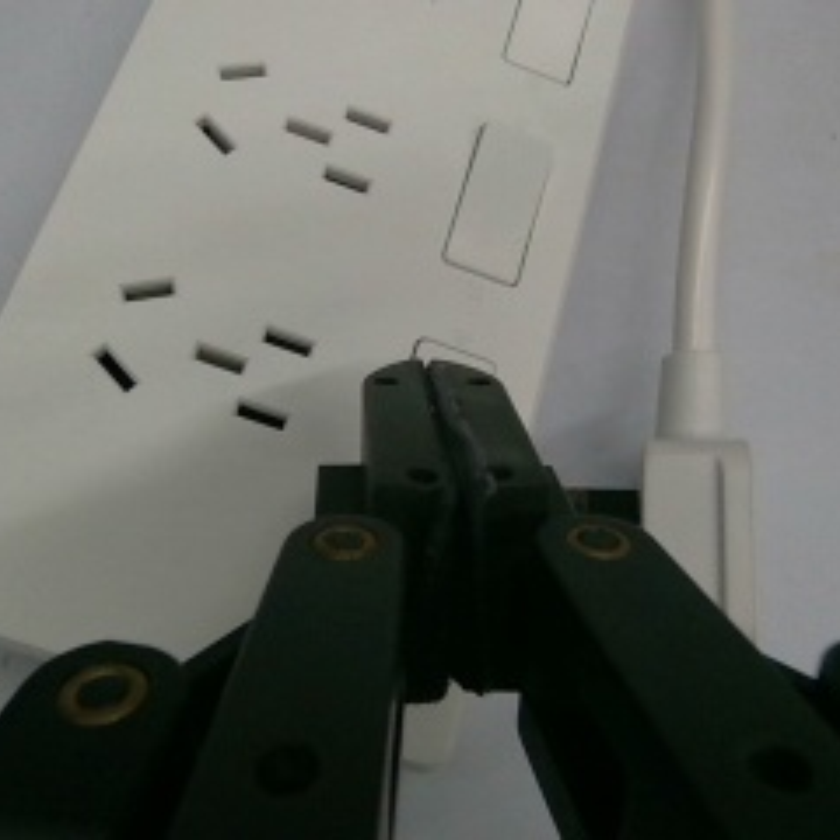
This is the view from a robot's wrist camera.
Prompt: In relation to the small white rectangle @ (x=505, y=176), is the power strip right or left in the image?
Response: Left

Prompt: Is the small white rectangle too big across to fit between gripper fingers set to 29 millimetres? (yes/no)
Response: No

